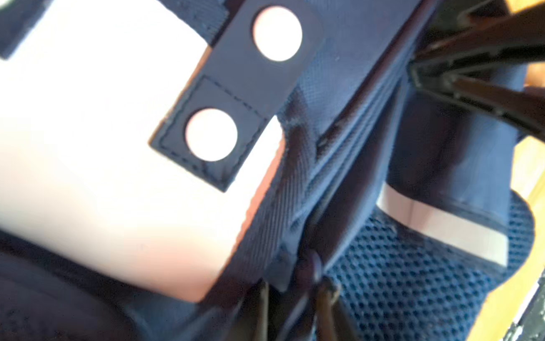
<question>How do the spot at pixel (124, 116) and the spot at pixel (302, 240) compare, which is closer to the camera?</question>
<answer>the spot at pixel (124, 116)</answer>
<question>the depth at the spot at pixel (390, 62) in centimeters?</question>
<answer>9.2 centimeters</answer>
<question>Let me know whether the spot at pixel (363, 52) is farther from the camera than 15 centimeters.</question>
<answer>nope</answer>
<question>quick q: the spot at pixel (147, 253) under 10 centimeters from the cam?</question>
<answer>yep</answer>
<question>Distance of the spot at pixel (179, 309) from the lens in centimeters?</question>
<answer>9.1 centimeters</answer>
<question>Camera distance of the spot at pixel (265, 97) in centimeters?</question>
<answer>7.6 centimeters</answer>
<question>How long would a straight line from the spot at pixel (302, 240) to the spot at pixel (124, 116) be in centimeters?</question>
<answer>6.6 centimeters</answer>
